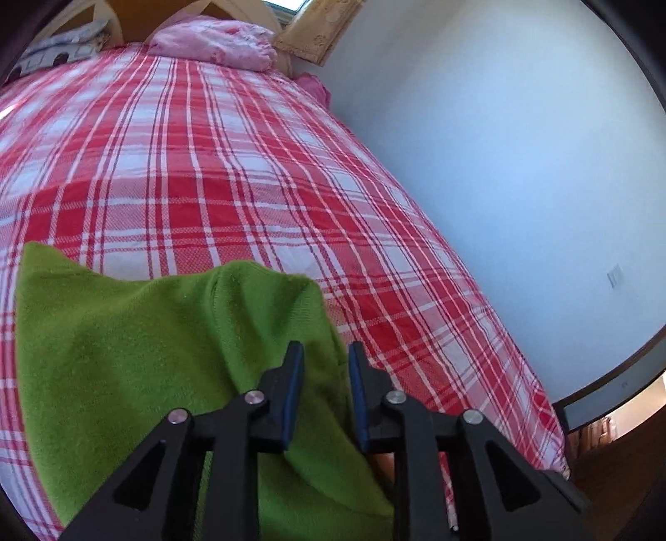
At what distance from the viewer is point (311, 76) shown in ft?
3.79

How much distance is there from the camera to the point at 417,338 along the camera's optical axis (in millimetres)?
291

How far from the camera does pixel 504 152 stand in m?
0.96

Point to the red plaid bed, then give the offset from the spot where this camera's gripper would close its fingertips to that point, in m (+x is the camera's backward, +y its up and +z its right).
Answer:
[208, 166], offset (-0.147, 0.185, -0.149)

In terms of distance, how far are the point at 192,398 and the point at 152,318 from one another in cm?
5.7

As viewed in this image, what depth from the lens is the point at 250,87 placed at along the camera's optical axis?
1.873 feet

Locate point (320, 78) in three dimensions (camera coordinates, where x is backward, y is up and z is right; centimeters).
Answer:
(-134.2, 141.9, -3.2)

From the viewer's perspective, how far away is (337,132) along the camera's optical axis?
2.041 ft

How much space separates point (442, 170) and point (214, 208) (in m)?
1.42

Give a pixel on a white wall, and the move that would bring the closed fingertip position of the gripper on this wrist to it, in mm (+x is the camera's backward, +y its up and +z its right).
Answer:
(499, 145), offset (-840, 771, 930)

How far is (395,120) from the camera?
142.0 centimetres

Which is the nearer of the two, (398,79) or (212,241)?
(212,241)

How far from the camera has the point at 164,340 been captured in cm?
13.3

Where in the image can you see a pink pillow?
(216,41)

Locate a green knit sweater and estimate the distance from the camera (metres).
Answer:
[125,333], 0.120 metres

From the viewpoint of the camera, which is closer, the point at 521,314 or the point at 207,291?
the point at 207,291

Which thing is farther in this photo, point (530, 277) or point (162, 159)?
point (530, 277)

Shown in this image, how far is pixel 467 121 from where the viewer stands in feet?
3.49

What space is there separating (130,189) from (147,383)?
0.21 meters

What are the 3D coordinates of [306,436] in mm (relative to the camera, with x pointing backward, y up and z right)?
(-120, -82, -10)

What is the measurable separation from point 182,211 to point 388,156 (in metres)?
1.64
